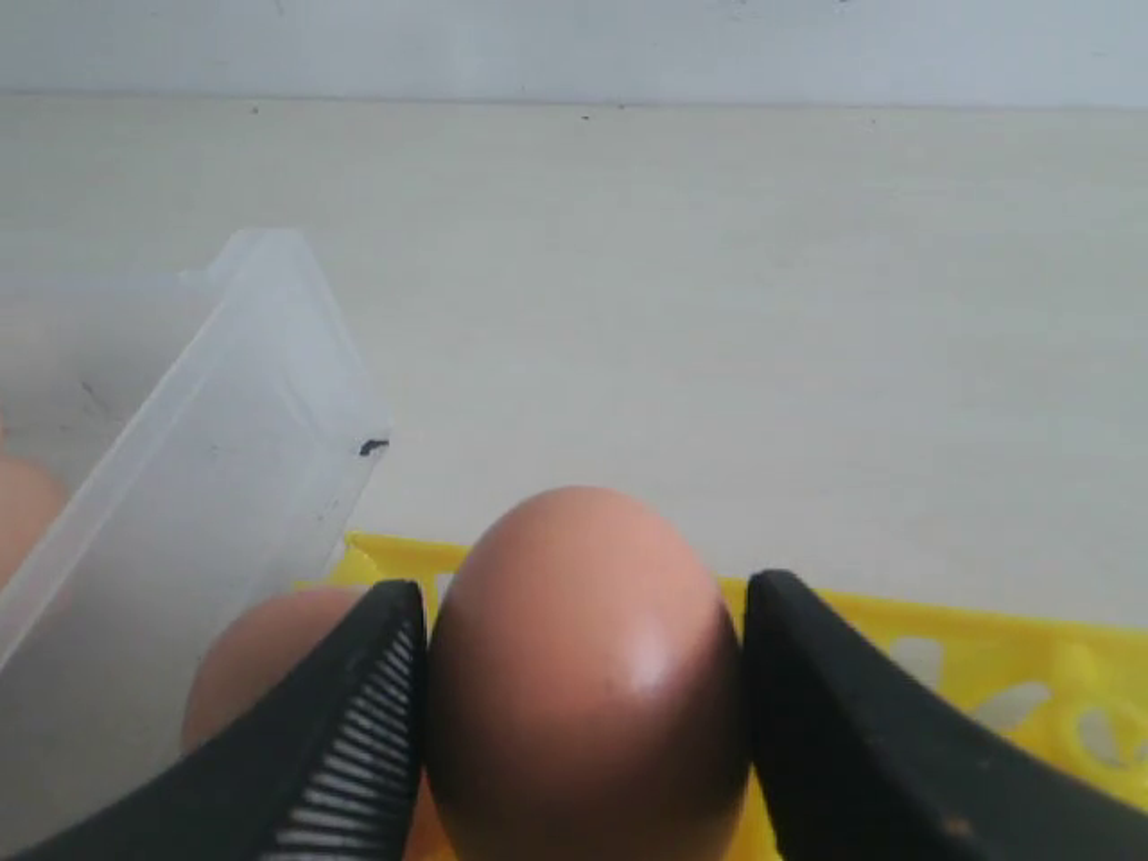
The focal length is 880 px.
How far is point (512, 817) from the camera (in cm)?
9.5
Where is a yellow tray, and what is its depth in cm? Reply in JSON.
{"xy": [1059, 686], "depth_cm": 15.3}
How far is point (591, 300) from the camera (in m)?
0.292
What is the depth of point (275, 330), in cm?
21.8
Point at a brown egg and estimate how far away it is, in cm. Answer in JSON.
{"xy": [587, 718], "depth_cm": 9.4}
